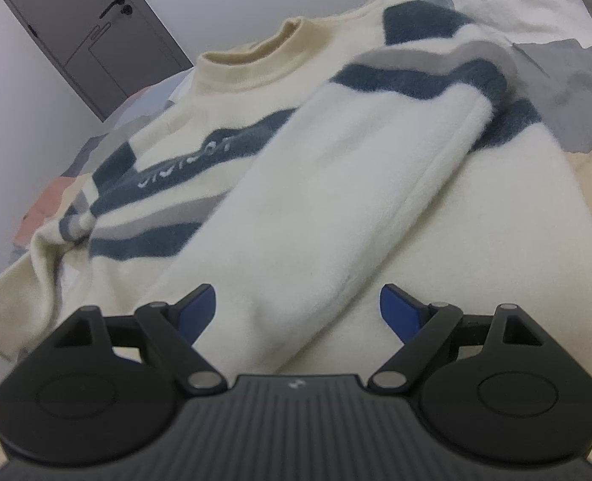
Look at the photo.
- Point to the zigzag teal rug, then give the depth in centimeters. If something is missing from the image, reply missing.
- missing
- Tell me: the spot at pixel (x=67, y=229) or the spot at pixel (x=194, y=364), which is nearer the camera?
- the spot at pixel (x=194, y=364)
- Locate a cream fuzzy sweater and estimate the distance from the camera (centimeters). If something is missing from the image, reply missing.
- (x=442, y=248), 16 centimeters
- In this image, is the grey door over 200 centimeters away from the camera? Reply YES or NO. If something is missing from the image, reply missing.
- NO
